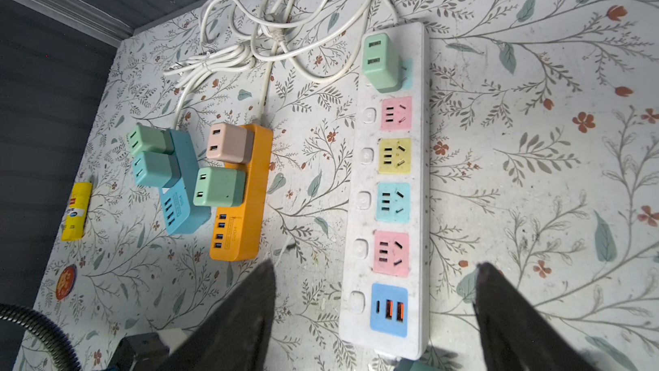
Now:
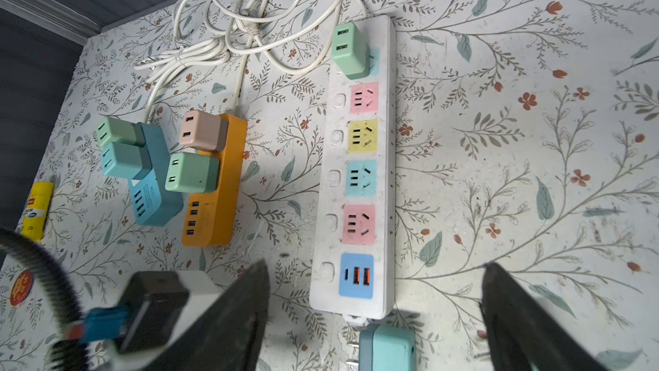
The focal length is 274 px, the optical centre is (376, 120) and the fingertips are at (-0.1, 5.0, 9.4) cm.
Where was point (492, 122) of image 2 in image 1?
[541, 145]
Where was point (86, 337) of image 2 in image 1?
out of view
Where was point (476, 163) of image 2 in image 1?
[522, 190]
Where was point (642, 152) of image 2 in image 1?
out of view
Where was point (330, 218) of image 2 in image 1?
[360, 243]
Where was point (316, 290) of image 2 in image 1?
[345, 320]
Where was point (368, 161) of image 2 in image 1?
[401, 184]
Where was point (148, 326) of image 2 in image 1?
out of view
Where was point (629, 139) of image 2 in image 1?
out of view
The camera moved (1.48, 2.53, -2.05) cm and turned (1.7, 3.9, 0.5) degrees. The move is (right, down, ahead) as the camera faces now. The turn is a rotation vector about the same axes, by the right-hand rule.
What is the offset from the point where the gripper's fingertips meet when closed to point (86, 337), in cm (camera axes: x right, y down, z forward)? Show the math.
Same point in image 1: out of view, so can't triangulate
Depth by eye ≈ 15.6 cm
Right of the camera ≈ -16.6 cm
Down from the camera ≈ 11.6 cm
From the fingertips = (right, down, depth) - fingertips = (-16.6, 11.6, 15.6) - (-0.1, 5.0, 9.4) = (-16.5, 6.6, 6.2) cm
Between the fingers? no
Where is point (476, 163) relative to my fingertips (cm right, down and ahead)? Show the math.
Same point in image 1: (522, 190)
Lens distortion: small
Corrected for the turn = (522, 190) rotated by (-1.7, -3.9, -0.5) degrees = (500, 195)
Disparity in y = 195 - 163 = 32 px
Pixels from centre = 195 - 120 = 75 px
Depth = (focal length * move down - pixels from centre * move ahead) / disparity = (274 * 2.53 - 75 * (-2.05)) / 32 = (693.22 - (-153.75)) / 32 = 846.97 / 32 = 26.5 cm
Right of the camera ≈ 9.8 cm
Down from the camera ≈ 3.8 cm
From the fingertips = (right, down, depth) - fingertips = (9.8, 3.8, 26.5) - (-0.1, 5.0, 9.4) = (9.9, -1.2, 17.1) cm
Between the fingers? no
